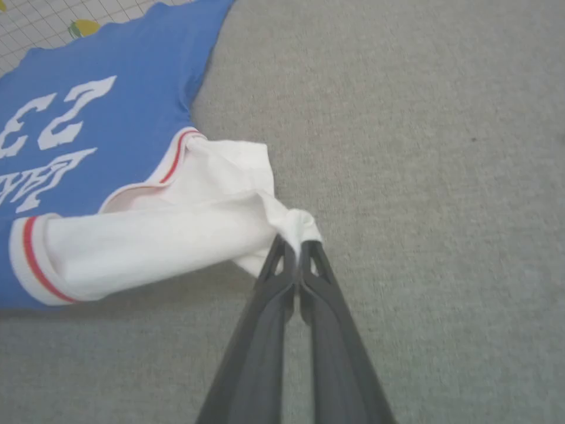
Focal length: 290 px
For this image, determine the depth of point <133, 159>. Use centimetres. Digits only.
19.6
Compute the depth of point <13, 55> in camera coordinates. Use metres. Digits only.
0.805
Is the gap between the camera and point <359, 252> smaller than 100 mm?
no
